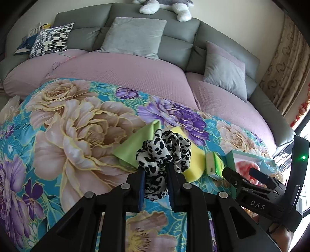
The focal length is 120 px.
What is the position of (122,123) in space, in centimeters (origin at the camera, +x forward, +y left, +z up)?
(25.6, 7.1, 2.4)

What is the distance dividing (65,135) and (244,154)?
0.444 metres

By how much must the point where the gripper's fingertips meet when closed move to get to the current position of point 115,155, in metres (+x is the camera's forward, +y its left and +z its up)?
(0.054, 0.064, 0.000)

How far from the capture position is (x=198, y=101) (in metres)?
0.505

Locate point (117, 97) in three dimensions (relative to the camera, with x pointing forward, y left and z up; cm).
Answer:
(30.5, 10.2, 9.8)

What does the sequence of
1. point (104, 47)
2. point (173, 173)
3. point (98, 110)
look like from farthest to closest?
1. point (104, 47)
2. point (98, 110)
3. point (173, 173)

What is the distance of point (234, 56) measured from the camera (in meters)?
0.642

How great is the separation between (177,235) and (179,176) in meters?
0.139

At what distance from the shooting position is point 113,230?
40 millimetres

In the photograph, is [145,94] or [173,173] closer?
[173,173]

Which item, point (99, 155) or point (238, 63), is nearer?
point (99, 155)

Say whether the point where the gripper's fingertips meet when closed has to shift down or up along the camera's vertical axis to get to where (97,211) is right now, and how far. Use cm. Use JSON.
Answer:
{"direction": "down", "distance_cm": 1.7}

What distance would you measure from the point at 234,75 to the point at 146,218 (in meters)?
0.924

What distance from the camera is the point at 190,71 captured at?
0.818 m

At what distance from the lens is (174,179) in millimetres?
85

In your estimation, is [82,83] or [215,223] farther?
[82,83]

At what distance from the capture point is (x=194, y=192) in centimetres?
6.8

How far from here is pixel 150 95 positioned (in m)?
0.362

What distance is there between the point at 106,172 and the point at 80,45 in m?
1.075

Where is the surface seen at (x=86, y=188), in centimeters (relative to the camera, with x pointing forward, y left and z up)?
(15.3, 10.8, -8.8)

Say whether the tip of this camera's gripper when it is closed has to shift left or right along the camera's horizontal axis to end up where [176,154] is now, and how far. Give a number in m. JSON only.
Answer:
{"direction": "right", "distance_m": 0.022}

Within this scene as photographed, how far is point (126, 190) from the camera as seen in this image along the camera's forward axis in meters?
0.071

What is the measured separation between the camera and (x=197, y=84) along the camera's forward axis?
628mm

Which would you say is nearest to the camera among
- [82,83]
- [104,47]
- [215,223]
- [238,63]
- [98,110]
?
[215,223]

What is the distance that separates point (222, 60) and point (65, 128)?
3.004ft

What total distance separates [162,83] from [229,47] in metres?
0.862

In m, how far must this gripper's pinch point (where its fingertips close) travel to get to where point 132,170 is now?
0.077
